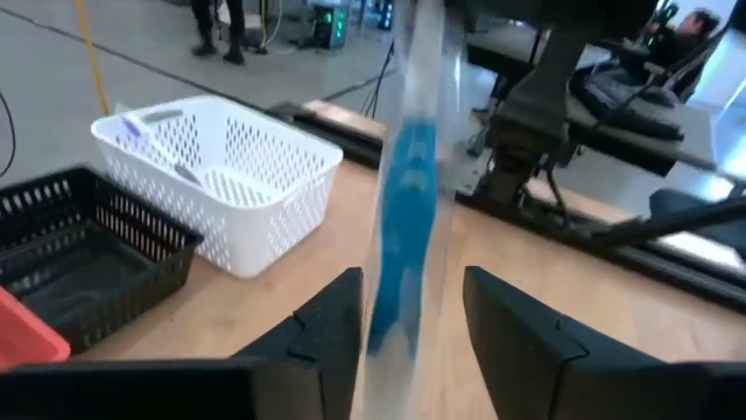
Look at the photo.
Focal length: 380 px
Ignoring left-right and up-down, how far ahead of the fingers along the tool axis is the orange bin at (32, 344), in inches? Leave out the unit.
2.9

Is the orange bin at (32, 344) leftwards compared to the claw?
yes

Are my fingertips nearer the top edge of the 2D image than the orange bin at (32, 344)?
yes

